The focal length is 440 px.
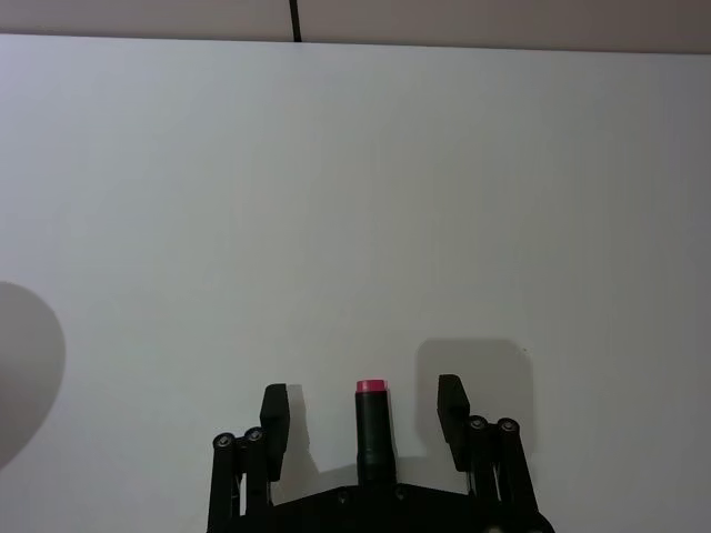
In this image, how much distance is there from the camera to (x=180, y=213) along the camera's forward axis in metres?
0.270

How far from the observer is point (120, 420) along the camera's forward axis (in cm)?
22.8

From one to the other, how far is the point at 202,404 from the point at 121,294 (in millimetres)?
81

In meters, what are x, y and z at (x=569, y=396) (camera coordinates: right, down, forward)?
(0.120, 0.074, 0.246)

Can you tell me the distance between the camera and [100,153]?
28.0 centimetres

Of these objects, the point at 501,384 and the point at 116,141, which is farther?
the point at 116,141

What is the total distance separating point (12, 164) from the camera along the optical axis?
0.274m

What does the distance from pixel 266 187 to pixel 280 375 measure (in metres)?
0.119

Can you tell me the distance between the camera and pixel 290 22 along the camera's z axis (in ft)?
1.050

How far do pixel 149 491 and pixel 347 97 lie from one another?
265 millimetres

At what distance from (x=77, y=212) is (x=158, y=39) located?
147 mm

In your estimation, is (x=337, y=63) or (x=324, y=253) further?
(x=337, y=63)

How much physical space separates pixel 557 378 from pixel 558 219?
0.102 metres

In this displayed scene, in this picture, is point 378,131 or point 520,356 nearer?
point 520,356

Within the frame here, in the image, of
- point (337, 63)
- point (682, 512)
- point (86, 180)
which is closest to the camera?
point (682, 512)

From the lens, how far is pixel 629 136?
0.308 metres

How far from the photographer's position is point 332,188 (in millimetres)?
280

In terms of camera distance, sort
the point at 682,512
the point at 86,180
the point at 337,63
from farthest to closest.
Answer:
1. the point at 337,63
2. the point at 86,180
3. the point at 682,512

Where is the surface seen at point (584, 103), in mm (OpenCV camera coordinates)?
(165, -118, 314)

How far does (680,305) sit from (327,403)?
0.733 feet

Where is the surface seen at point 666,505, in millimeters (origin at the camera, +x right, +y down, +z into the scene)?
(165, 129, 232)

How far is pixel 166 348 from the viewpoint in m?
0.243

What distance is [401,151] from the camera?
292mm
